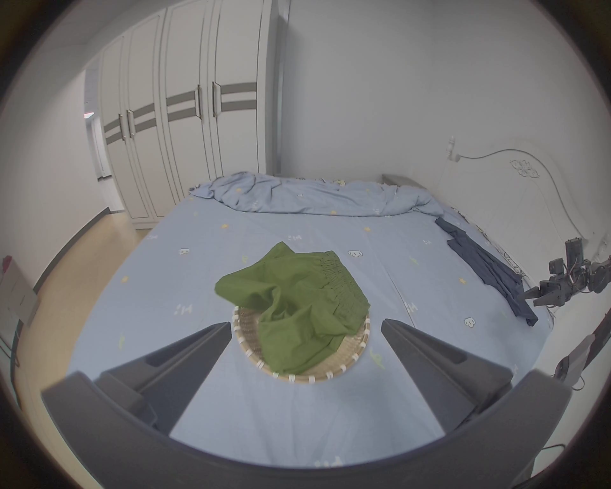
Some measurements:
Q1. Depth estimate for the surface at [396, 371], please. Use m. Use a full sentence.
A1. Measured from the camera, the surface at [396, 371] is 0.267 m away.

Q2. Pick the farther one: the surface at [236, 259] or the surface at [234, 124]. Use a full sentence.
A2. In this photo, of the surface at [236, 259] and the surface at [234, 124], the more distant one is the surface at [234, 124].

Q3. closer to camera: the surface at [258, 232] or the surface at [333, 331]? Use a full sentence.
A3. Between the surface at [258, 232] and the surface at [333, 331], the lens is nearest to the surface at [333, 331].

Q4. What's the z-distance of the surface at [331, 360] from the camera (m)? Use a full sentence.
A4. The surface at [331, 360] sits 0.261 m from the camera.

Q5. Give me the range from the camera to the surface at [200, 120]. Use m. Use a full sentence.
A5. The distance between the lens and the surface at [200, 120] is 0.838 m.

